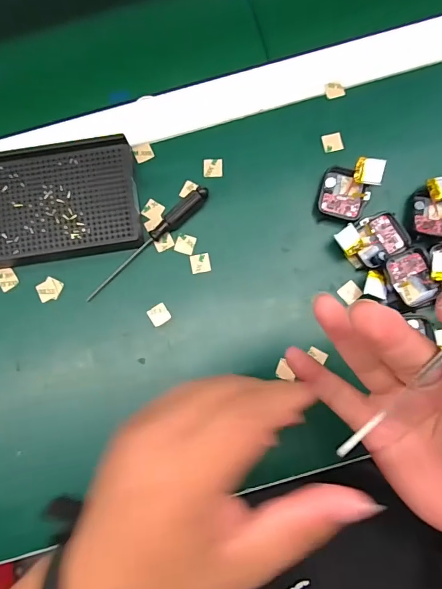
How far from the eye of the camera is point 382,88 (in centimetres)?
35.7

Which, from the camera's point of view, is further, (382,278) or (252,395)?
(382,278)

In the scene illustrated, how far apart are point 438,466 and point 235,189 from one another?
0.25 m

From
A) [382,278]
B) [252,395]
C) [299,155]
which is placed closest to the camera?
[252,395]

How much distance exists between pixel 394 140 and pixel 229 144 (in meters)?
0.14

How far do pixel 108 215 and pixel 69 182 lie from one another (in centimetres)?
4.4

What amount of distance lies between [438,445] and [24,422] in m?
0.29

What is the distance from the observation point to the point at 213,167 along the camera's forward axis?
34.6cm

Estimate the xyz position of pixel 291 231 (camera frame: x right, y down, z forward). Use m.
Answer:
(0.060, -0.053, 0.340)

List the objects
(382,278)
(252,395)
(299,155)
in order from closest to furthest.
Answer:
(252,395)
(382,278)
(299,155)

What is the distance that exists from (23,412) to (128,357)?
0.307 feet

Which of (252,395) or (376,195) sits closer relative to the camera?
(252,395)

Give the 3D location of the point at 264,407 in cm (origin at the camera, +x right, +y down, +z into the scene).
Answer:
(2.0, 5.2, 18.3)

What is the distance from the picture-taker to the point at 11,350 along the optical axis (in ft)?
1.06

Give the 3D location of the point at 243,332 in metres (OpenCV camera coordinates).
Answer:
(0.018, 0.032, 0.326)

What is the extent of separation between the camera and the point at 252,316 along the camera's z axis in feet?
1.07

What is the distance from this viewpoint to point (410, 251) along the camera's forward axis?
1.045 feet

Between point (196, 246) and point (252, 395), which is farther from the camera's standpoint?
point (196, 246)

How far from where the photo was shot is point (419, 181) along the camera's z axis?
34.4 centimetres

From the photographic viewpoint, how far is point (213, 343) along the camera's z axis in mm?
325

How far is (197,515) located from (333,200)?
261mm

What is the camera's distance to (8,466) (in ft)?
1.03

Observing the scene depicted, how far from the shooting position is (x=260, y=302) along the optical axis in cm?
32.9
